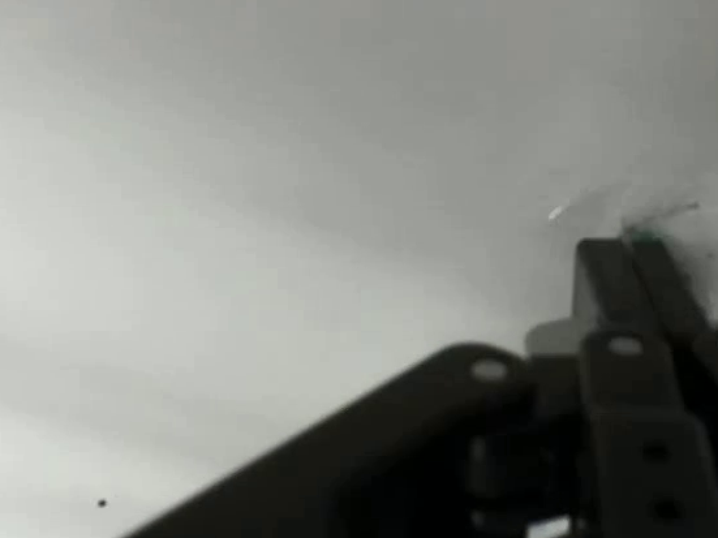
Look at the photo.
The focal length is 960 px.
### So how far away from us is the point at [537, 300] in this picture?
19.0 cm

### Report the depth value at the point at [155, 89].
16.4 cm

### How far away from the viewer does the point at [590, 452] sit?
9.5 cm

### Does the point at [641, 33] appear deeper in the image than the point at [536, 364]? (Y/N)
Y

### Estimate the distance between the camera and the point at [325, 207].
17.7 cm

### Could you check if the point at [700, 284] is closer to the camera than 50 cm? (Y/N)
Y

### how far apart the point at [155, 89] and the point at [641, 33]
8.6 cm

